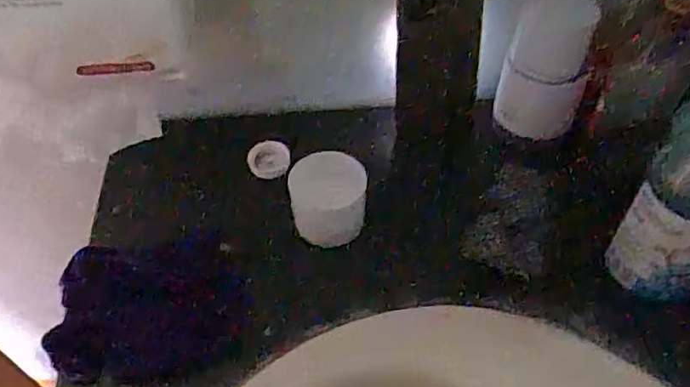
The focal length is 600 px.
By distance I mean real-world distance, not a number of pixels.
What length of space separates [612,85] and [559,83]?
45mm

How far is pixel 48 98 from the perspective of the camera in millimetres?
480

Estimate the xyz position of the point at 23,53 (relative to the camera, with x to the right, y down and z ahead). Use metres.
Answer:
(-0.241, -0.105, 0.447)

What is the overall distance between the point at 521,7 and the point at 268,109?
0.866 ft

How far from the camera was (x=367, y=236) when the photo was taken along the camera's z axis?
1.755 ft

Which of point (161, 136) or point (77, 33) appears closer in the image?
point (77, 33)

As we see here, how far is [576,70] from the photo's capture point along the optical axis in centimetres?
55.7

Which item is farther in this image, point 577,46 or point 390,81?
point 390,81

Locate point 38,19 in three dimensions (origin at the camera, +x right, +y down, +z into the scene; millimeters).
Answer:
(-223, -127, 435)

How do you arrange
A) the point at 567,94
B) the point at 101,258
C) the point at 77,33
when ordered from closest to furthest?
the point at 77,33 < the point at 101,258 < the point at 567,94

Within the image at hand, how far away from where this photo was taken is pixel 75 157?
53.8 cm

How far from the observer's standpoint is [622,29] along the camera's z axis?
522mm

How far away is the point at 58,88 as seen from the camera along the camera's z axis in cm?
47.7

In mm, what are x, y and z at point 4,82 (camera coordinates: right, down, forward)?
(-262, -85, 459)

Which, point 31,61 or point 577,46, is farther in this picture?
point 577,46

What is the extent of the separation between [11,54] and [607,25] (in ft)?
1.576

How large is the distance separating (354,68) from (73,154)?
0.273 m

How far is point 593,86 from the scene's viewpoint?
560 millimetres

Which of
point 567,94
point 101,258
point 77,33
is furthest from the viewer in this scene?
point 567,94

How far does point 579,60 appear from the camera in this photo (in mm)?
551

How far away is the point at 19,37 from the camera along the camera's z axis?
44.1cm

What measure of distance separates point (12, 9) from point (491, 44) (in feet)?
1.286

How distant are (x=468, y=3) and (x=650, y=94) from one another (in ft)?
0.600
